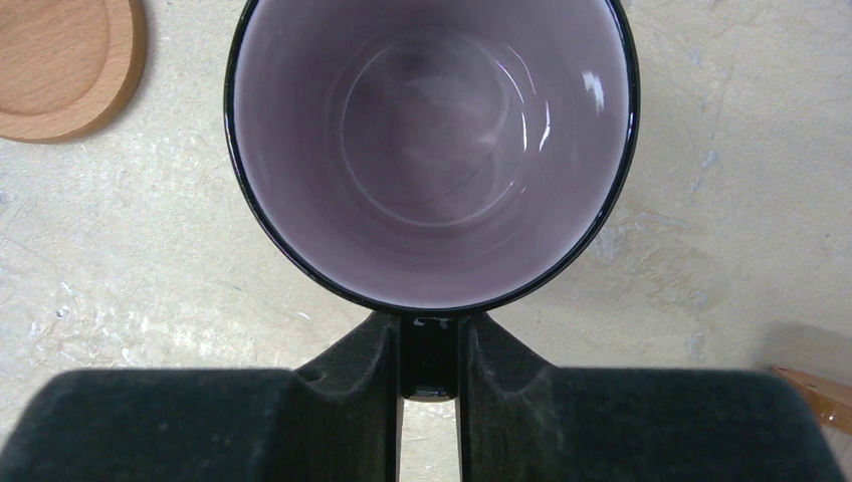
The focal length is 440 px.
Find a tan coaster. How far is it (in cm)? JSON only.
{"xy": [72, 40], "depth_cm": 16.6}
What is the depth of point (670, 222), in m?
0.196
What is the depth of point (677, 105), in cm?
18.7
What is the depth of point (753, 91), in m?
0.187
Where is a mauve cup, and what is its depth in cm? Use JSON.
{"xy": [433, 115], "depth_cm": 16.8}
